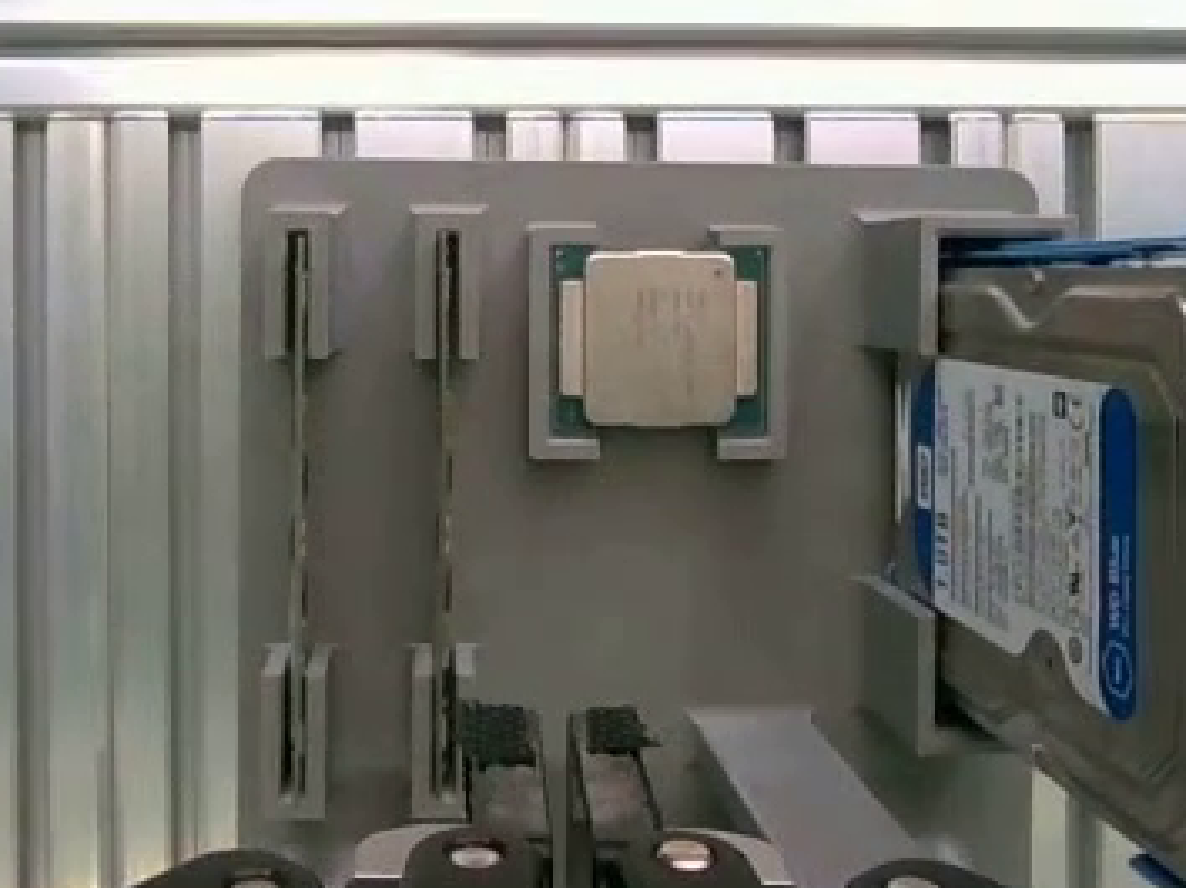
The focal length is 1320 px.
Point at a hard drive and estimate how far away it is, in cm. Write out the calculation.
Pixel: (1154, 608)
Edge pixels: (1144, 269), (1144, 849)
Apparent size = 849 - 269 = 580 px
True size ~ 9.9 cm
Distance from the camera = focal length * true size / apparent size = 1320 * 9.9 / 580 = 22.5 cm
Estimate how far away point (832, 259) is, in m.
0.345
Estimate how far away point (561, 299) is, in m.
0.328
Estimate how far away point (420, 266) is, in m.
0.318
